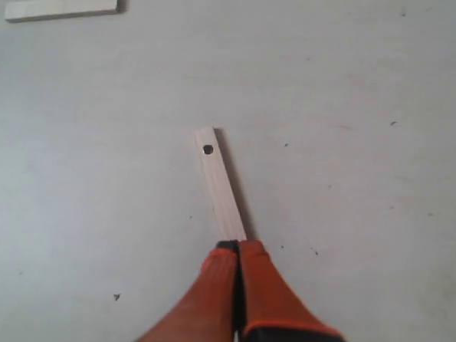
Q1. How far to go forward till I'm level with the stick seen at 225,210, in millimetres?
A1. 149 mm

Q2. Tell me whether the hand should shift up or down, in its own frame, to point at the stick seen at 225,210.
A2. down

